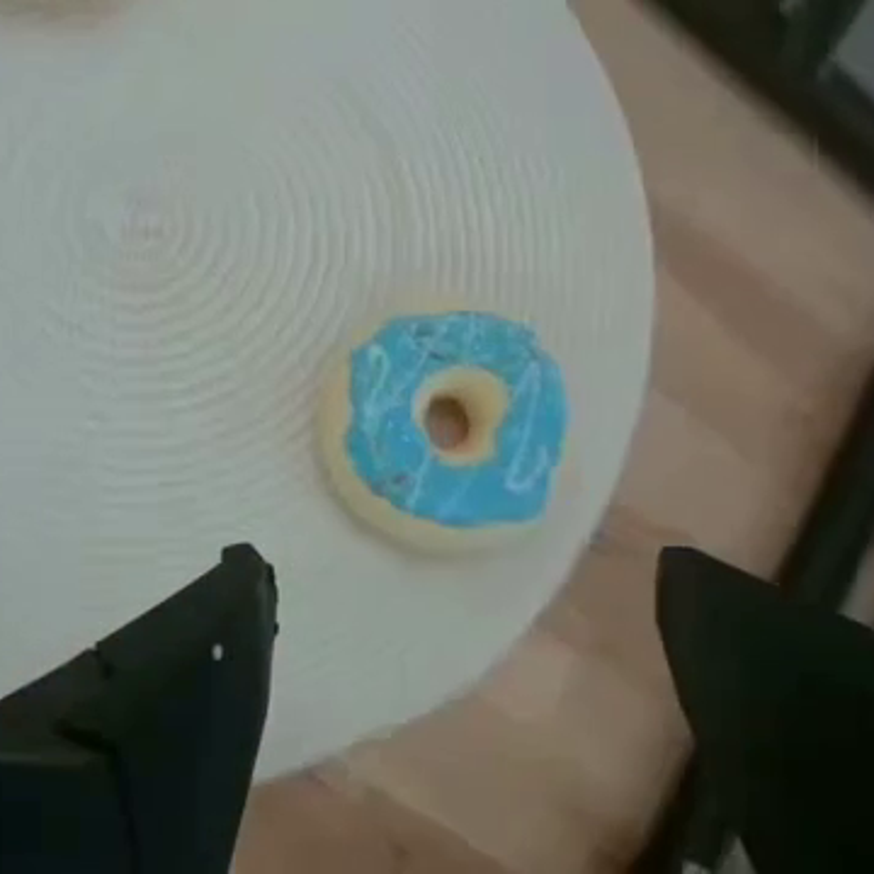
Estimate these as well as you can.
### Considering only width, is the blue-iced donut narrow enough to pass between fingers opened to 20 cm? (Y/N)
Y.

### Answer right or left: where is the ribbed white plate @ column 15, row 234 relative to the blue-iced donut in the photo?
left

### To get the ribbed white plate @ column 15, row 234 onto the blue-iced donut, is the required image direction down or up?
down

